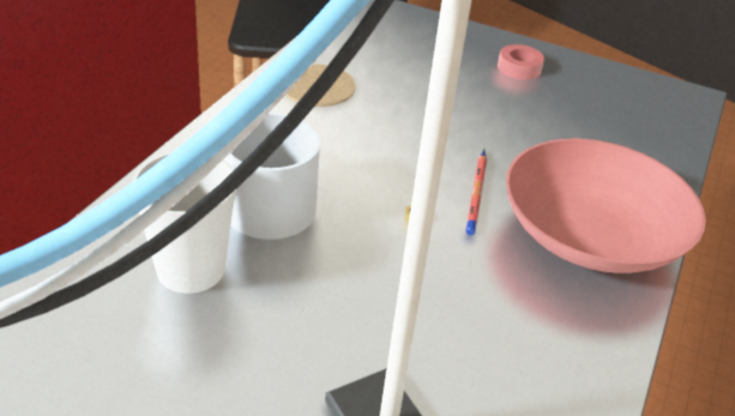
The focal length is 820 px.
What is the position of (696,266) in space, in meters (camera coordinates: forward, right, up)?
(2.145, 0.844, -0.150)

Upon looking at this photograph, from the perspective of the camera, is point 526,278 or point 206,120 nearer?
point 526,278

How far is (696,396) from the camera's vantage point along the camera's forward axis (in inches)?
71.72

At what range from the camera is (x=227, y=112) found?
0.37 m

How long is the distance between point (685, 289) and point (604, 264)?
4.833ft

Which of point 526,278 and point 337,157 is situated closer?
point 526,278

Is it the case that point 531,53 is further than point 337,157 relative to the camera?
Yes

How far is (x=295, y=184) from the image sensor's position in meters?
0.75

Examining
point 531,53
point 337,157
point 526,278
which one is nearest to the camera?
point 526,278

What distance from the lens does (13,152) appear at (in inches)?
43.59

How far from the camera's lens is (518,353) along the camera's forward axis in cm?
70.0

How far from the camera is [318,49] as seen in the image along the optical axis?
0.36 m

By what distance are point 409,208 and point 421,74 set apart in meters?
0.28

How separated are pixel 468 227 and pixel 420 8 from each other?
48.3 centimetres

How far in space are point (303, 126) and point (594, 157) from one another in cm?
31.1

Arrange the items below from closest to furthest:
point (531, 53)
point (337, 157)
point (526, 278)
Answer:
point (526, 278) < point (337, 157) < point (531, 53)

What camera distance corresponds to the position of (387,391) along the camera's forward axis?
58.4cm

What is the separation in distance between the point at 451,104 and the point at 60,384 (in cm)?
39.7

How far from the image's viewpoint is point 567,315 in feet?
2.42

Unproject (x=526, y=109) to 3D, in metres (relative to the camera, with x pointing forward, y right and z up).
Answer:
(0.994, 0.192, 0.119)

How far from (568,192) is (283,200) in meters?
0.31

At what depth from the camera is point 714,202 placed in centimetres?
236.2

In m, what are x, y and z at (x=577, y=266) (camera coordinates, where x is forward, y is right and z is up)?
(0.788, 0.199, -0.055)
